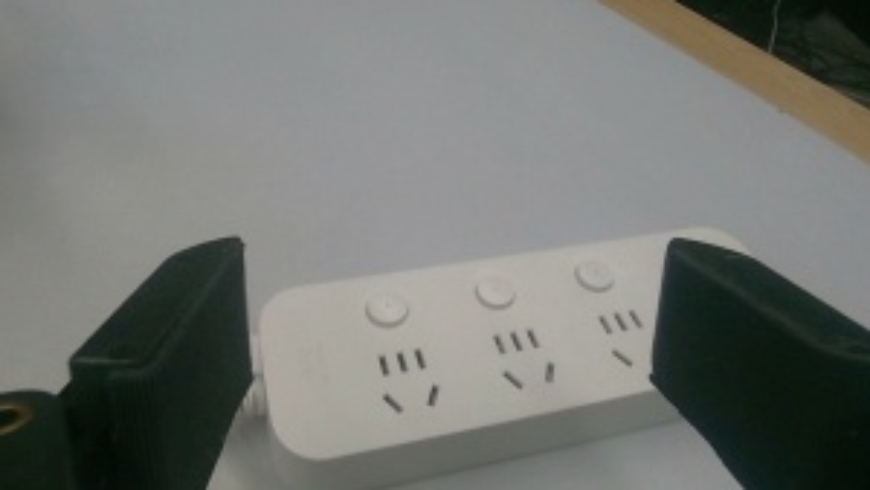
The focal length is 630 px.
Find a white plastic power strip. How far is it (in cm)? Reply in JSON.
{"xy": [465, 363], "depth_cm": 21.6}
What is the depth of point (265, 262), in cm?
28.0
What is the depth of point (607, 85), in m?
0.40
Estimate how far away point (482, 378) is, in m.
0.21
